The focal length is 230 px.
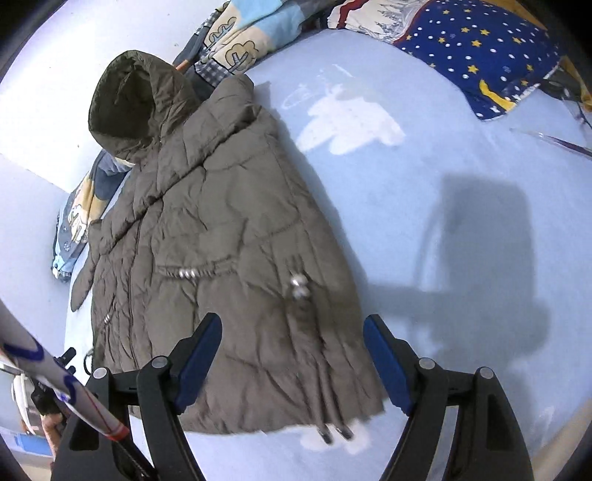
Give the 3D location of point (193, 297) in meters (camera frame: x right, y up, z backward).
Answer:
(-0.091, -0.040, -0.194)

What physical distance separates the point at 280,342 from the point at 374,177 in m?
0.155

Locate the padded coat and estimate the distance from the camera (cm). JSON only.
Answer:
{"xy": [222, 237], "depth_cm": 20.0}

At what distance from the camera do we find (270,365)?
0.461ft

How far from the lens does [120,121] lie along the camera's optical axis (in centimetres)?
34.6

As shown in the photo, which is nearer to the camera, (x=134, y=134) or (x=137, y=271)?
(x=137, y=271)

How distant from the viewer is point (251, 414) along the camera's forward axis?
0.138 meters

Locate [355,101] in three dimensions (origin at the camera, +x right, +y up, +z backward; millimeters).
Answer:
(78, 189, -228)

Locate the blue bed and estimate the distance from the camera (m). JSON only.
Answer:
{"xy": [426, 237], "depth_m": 0.148}

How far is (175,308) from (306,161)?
0.199 meters

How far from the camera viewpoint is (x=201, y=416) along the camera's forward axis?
0.498ft

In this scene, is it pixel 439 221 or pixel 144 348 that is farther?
pixel 144 348

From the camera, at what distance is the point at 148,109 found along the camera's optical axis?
1.247ft

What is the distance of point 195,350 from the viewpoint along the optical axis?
0.260 ft

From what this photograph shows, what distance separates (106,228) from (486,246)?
22.57 inches

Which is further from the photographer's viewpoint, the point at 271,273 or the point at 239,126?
the point at 239,126

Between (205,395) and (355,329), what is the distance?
0.137m

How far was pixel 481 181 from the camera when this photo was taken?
0.448ft

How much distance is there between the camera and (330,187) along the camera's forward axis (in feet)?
0.653
